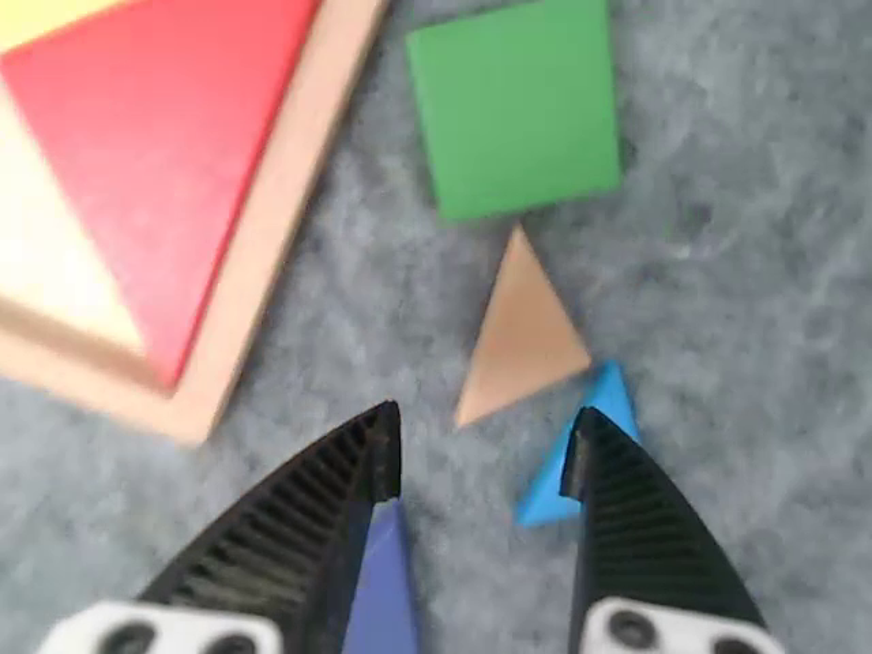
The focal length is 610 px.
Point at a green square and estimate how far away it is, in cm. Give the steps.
Location: (512, 82)
Edges: (423, 125), (613, 88)
Size in the image = √((613 - 423)² + (125 - 88)²) = 194 px
Actual size ≈ 3.6 cm
Depth = focal length · actual size / size in the image = 610 · 3.6 / 194 = 11.3 cm
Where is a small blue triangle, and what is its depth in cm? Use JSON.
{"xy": [542, 504], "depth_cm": 15.2}
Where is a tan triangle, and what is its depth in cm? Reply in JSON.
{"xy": [532, 348], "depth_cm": 13.9}
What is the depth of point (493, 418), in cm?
15.0
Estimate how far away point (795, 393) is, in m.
0.147
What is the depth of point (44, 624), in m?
0.176
